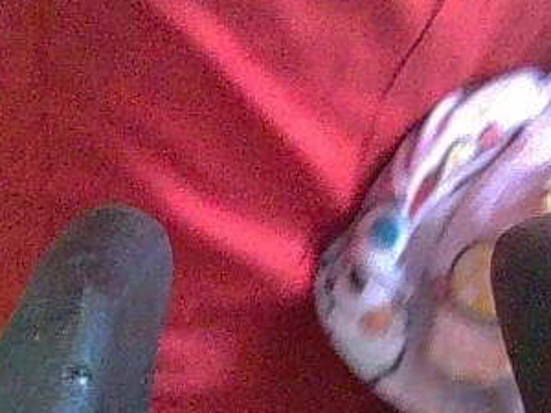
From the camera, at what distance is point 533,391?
9.3 cm

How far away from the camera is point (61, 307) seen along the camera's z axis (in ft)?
0.23

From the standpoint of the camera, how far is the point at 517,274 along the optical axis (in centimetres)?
9.7

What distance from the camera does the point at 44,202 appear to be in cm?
34.7

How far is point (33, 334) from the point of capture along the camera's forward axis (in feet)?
0.22

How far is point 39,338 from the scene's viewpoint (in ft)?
0.22

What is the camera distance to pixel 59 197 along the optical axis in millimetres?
344
